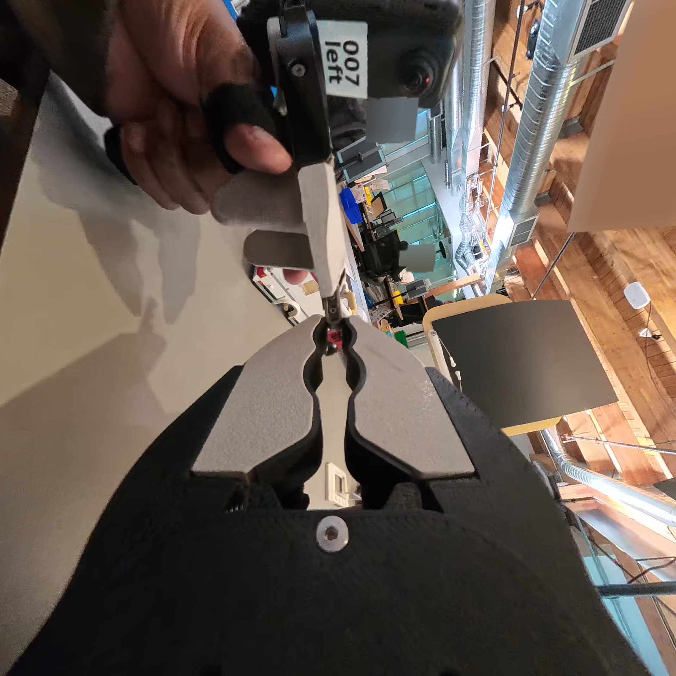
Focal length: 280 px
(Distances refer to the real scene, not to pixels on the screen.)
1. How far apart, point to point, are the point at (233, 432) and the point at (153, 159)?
16.0 cm
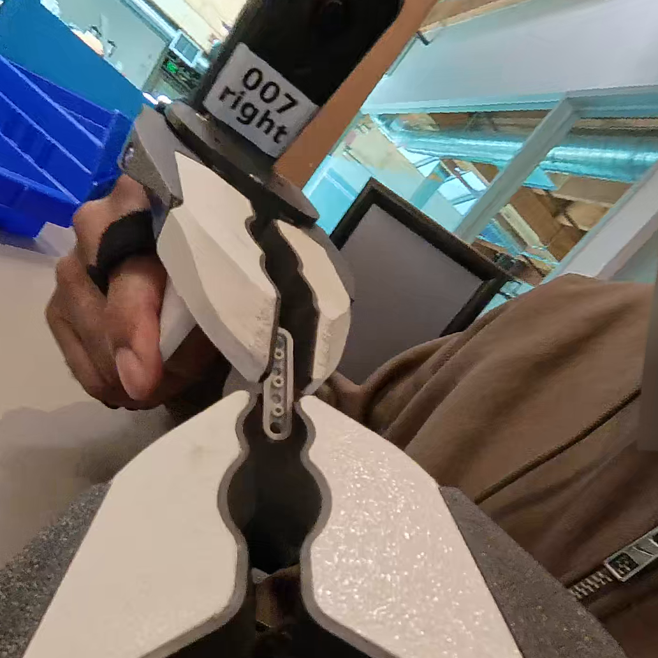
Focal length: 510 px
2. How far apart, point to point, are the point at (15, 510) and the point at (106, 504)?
14.3 cm
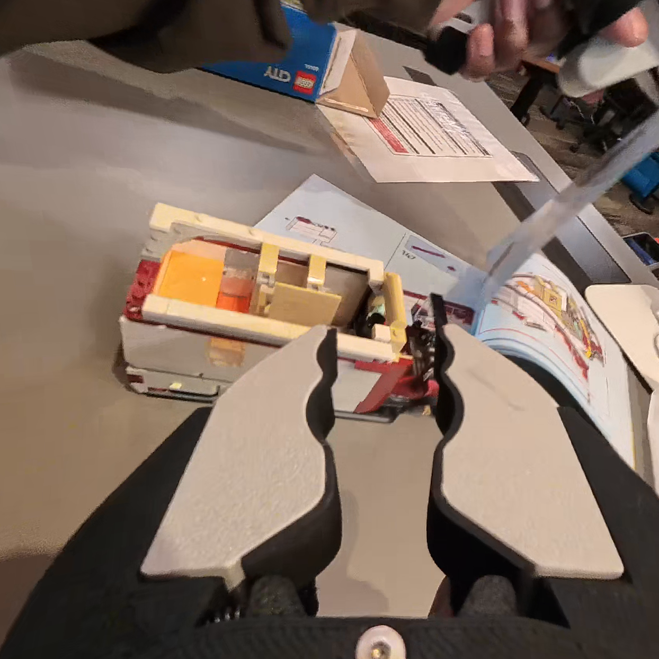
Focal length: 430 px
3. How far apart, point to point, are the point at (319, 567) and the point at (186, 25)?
26.5 cm
